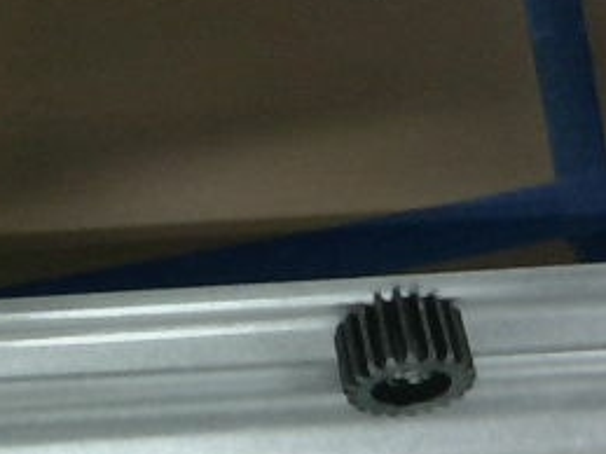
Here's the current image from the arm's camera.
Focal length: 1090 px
Say the depth of the point at x=141, y=197.
=> 19.0 centimeters
Work out how far the point at x=487, y=286 is from the camera's viewpoint.
=> 18.8 centimeters
How far is the point at x=127, y=8 from where the picture was taken?
=> 18.8 centimeters
Tell me the distance from the viewpoint to the point at x=284, y=139.
=> 19.3 centimeters
At what distance from the camera does the point at x=600, y=115 appear?
=> 20.0 centimeters
